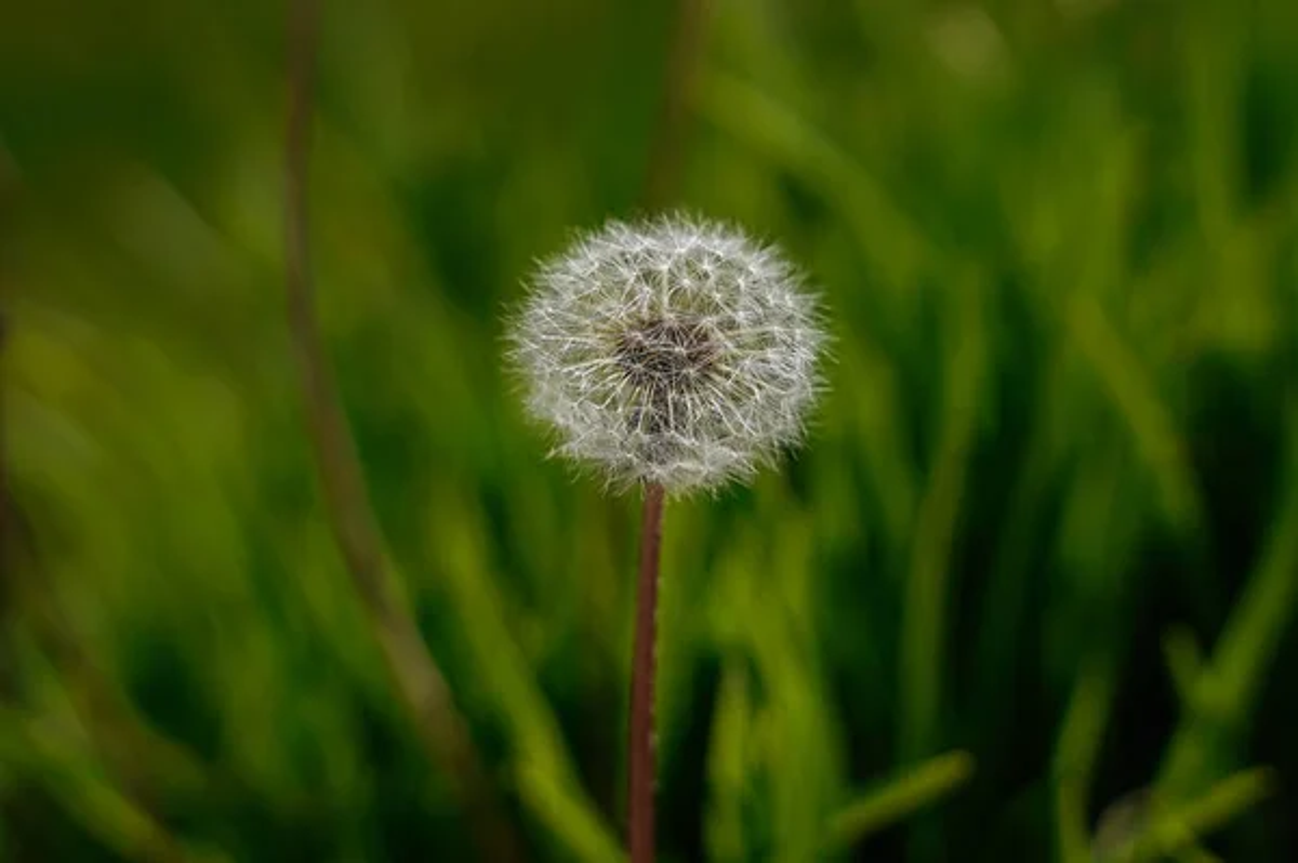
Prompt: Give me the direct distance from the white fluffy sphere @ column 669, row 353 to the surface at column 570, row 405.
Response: 1.6 cm

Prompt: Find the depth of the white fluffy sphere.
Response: 33.8 cm

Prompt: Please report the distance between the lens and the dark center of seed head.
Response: 33.9 cm

